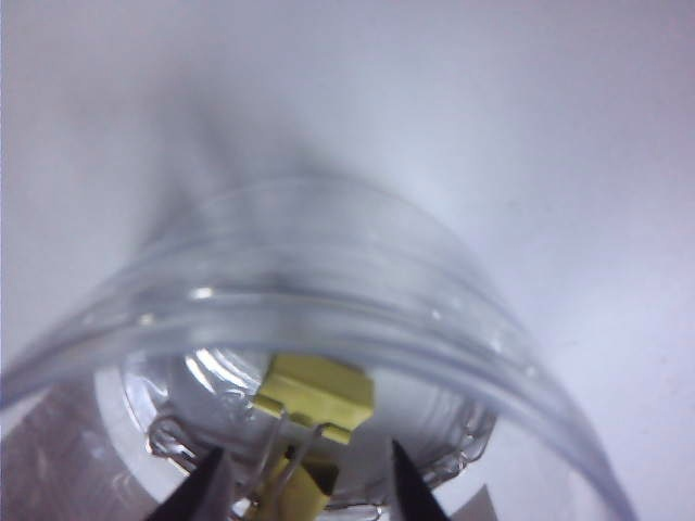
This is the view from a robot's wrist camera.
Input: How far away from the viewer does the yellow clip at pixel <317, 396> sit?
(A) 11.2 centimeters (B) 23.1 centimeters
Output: A
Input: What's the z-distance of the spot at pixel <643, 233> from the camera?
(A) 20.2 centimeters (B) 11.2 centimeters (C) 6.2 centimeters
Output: B
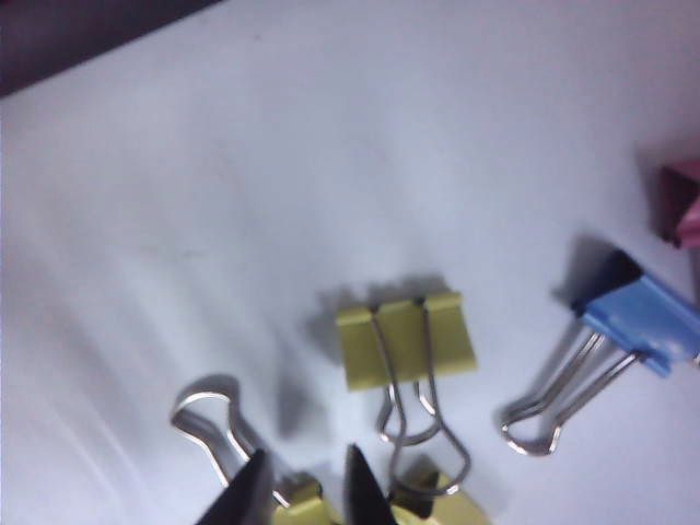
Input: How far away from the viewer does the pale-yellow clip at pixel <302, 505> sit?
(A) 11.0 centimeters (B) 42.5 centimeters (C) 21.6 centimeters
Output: A
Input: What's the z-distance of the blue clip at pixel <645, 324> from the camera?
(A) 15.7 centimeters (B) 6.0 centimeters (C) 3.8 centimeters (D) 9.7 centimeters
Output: D
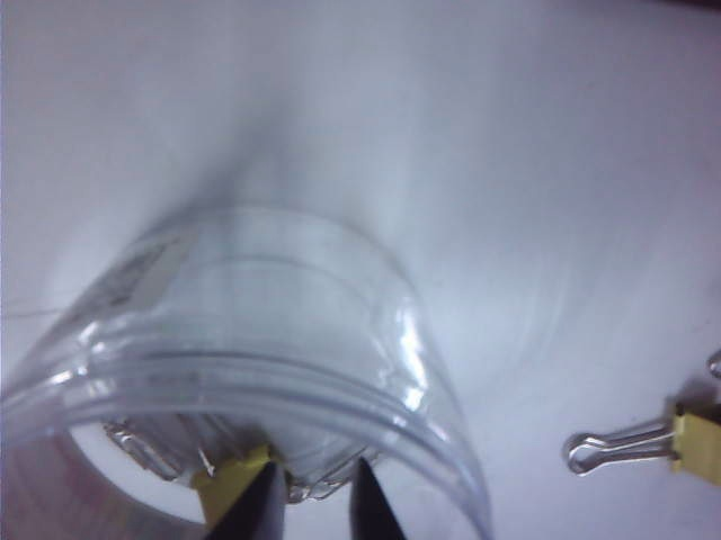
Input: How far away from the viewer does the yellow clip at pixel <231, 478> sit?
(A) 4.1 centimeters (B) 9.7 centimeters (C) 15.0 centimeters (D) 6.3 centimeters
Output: C
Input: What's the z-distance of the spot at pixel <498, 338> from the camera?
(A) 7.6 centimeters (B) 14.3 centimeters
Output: B
